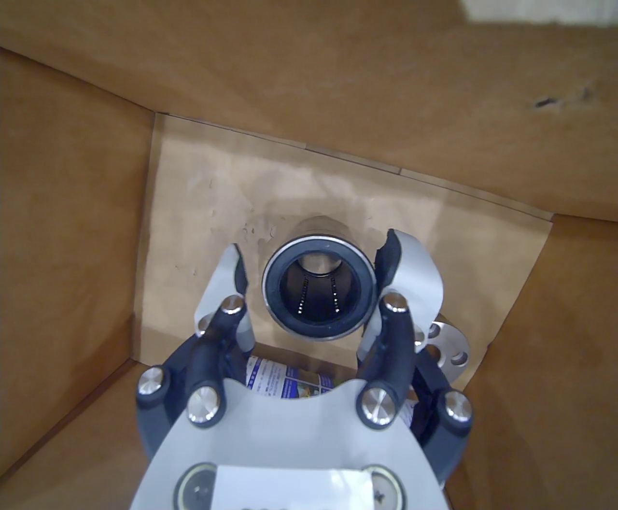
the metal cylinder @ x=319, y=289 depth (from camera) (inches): 5
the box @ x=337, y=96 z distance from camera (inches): 3
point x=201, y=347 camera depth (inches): 3
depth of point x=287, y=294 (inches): 4
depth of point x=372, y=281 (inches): 4
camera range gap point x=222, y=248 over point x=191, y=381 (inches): 4
